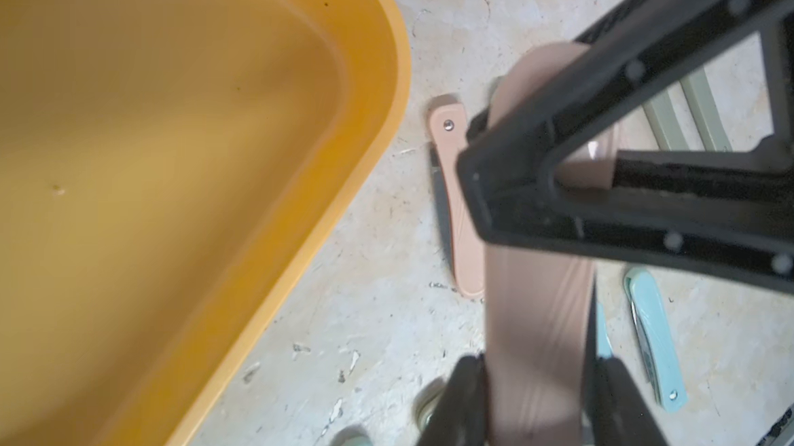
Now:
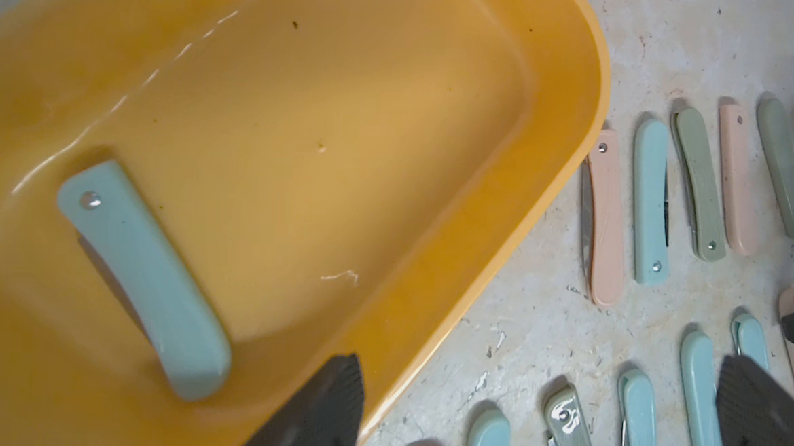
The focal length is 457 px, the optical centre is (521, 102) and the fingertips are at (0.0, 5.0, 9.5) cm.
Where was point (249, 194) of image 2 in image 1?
out of view
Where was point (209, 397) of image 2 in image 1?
out of view
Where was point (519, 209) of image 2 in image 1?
[311, 220]
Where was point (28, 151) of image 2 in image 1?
out of view
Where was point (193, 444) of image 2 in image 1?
out of view
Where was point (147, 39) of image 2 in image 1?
out of view
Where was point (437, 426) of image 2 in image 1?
out of view
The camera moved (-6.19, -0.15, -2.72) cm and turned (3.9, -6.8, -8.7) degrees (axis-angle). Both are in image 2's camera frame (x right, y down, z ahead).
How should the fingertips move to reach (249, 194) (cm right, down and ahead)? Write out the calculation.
In image 1: out of view, so can't triangulate
Depth ≈ 20.3 cm
Right of the camera ≈ -12.1 cm
Down from the camera ≈ 3.8 cm
Offset = (right, down, depth) - fingertips = (-12.1, 3.8, 20.3) - (0.0, 5.0, 9.5) = (-12.1, -1.2, 10.8) cm
Would the fingertips close on that exact spot? no
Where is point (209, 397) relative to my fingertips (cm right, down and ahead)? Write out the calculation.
In image 1: out of view, so can't triangulate
Depth ≈ 19.0 cm
Right of the camera ≈ -13.1 cm
Down from the camera ≈ 11.5 cm
Offset = (right, down, depth) - fingertips = (-13.1, 11.5, 19.0) - (0.0, 5.0, 9.5) = (-13.1, 6.5, 9.5) cm
Would the fingertips close on that exact spot? no
